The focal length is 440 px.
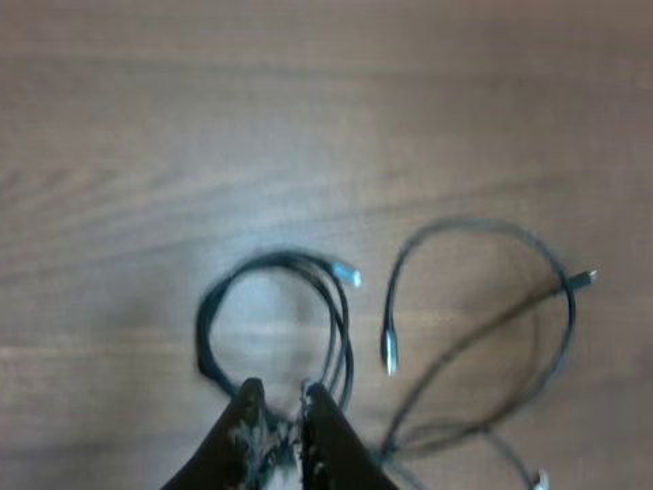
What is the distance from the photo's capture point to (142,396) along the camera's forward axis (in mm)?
304

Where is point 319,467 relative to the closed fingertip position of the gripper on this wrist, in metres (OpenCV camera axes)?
(0.008, -0.001, -0.030)

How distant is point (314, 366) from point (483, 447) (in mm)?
162

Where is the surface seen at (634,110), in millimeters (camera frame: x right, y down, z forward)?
(317, -138, 481)

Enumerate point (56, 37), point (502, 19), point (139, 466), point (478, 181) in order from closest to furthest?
point (139, 466), point (56, 37), point (478, 181), point (502, 19)

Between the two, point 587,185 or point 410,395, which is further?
point 587,185

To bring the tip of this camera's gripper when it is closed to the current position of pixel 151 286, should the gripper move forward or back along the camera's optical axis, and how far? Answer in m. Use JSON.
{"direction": "forward", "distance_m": 0.221}

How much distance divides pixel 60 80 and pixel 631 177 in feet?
1.742

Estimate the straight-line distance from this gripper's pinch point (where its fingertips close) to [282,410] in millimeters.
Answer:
256

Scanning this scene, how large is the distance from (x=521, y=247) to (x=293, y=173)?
0.220 meters

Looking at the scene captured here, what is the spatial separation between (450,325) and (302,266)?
139 mm

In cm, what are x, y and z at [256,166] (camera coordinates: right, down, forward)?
(-5.7, -6.3, 35.2)

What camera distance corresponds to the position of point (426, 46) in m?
0.416

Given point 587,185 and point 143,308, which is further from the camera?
point 587,185

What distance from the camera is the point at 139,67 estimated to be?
0.334 m

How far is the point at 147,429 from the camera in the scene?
0.303 m

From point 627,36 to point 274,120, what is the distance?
1.320ft

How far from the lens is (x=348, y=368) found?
35.3cm

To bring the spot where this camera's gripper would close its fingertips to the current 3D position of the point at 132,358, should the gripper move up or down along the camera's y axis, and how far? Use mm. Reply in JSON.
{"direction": "down", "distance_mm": 48}

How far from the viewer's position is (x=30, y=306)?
0.290 meters

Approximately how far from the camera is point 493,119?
16.80 inches

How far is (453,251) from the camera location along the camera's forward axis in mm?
395

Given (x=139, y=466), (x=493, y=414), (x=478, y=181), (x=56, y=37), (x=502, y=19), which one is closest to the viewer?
(x=139, y=466)

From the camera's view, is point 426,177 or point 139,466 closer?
point 139,466

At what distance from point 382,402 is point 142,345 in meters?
0.192

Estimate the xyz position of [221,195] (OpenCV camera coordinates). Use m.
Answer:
(-0.083, -0.039, 0.340)

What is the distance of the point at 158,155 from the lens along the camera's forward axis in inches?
12.99
